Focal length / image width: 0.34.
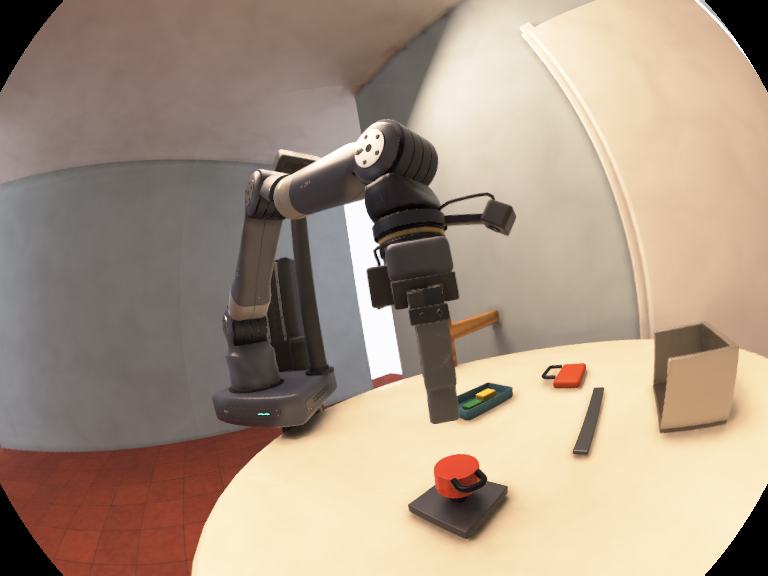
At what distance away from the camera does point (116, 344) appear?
4.792 ft

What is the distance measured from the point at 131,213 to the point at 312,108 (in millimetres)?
2156

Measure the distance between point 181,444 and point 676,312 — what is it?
11.432ft

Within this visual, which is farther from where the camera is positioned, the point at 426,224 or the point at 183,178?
the point at 183,178

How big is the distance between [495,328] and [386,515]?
1.126m

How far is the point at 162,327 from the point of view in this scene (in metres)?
1.819

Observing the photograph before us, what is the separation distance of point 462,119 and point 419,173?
1.361 m

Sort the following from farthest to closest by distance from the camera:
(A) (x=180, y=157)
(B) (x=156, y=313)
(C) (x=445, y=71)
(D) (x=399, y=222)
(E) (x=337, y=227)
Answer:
1. (E) (x=337, y=227)
2. (A) (x=180, y=157)
3. (B) (x=156, y=313)
4. (C) (x=445, y=71)
5. (D) (x=399, y=222)

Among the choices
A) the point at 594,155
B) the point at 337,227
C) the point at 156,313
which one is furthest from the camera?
the point at 337,227

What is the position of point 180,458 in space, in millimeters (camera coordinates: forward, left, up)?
(1370, 1718, -1440)

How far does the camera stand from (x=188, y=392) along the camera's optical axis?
1.863 metres

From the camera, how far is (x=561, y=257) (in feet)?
3.056

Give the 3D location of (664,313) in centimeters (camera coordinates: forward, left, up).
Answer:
(53.6, -101.1, -9.2)

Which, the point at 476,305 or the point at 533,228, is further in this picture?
the point at 476,305

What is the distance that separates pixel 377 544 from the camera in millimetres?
188

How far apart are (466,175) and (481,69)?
69.3 centimetres

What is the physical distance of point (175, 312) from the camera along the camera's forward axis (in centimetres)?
193.0

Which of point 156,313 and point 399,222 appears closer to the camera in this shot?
point 399,222

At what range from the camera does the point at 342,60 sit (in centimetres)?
150.8

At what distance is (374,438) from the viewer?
473 mm

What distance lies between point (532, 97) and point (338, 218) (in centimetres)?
277.9

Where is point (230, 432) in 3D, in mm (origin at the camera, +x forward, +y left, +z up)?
(2027, 1556, -1465)

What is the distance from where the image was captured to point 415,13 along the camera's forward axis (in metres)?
1.095
